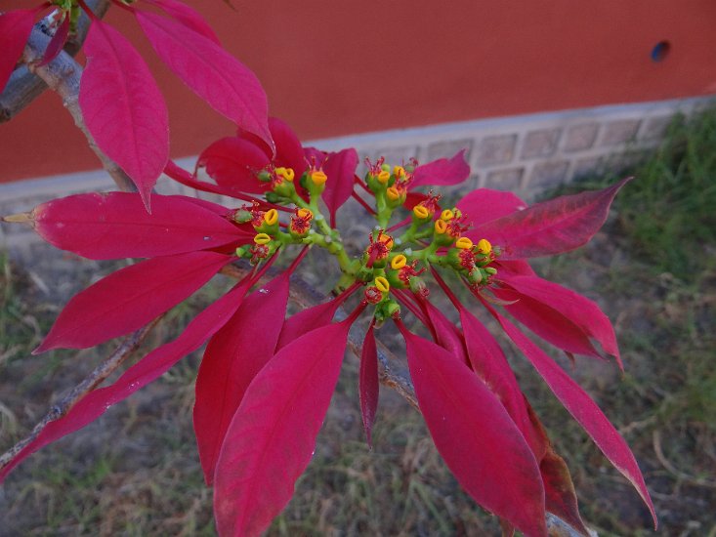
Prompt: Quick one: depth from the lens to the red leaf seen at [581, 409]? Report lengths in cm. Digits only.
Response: 46.5

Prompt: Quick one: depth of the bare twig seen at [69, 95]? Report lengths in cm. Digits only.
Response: 52.5

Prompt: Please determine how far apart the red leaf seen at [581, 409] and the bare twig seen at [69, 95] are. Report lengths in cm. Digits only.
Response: 30.4

